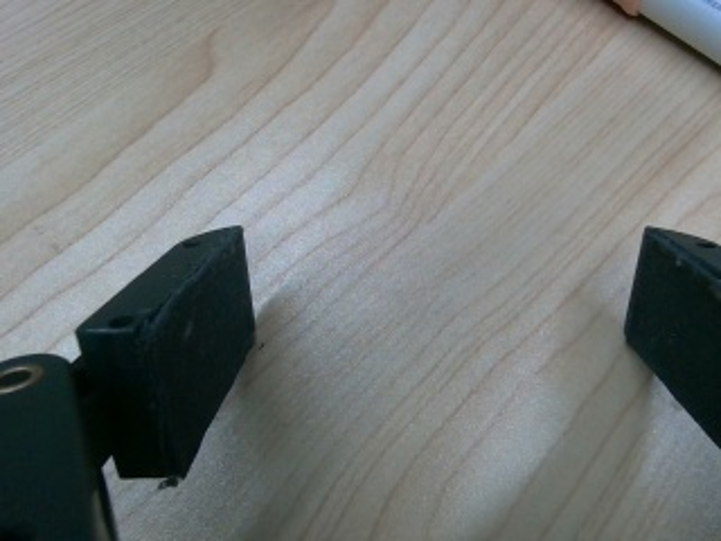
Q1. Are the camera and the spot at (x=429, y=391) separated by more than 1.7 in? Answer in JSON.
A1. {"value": true}

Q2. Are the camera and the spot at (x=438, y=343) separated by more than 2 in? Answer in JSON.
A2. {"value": true}

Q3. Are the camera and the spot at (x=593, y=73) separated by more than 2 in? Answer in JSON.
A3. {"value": true}

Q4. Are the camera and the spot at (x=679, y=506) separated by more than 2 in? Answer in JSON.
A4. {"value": true}

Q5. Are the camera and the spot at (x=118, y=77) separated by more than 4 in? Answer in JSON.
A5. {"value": true}

